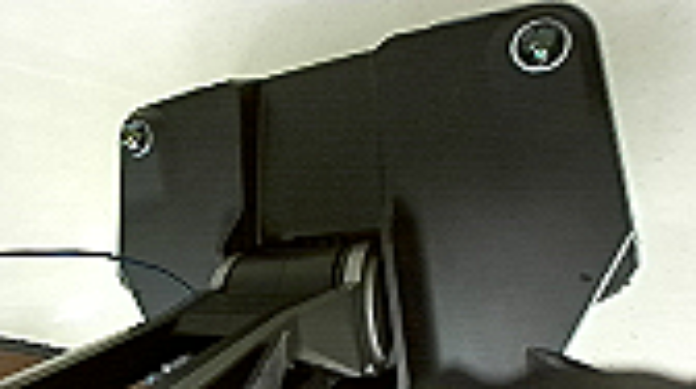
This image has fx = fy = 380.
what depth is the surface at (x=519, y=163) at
About 0.382 metres
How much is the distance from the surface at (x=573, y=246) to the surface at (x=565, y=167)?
About 0.077 metres
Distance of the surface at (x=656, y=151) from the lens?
About 0.571 metres
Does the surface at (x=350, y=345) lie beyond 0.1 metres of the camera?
Yep
